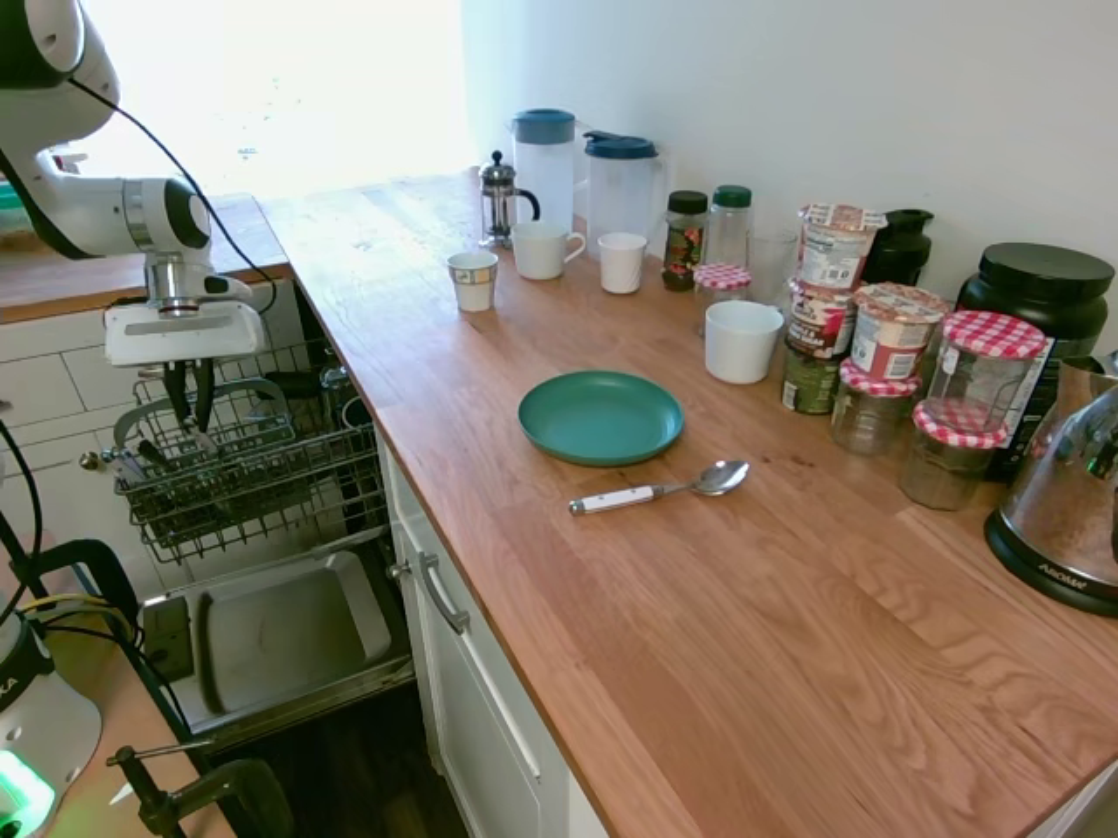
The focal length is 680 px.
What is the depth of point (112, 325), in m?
0.919
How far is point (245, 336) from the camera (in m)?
0.929
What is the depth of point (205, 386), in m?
0.932
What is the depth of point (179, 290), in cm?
90.4
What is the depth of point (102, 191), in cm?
80.9
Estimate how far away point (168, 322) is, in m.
0.926
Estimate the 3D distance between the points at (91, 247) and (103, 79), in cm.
26.2
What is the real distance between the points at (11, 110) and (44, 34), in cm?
20.9
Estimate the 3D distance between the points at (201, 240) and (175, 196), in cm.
6.8
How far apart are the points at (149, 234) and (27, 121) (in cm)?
20.3
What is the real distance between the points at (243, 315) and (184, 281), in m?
0.084
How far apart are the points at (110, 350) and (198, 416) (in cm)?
14.4
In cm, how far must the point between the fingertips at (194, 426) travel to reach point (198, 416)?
2.0
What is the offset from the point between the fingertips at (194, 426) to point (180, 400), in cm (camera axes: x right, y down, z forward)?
-1.3, -3.6, -1.1
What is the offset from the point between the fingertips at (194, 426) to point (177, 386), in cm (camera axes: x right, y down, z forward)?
-1.8, -5.5, -1.0
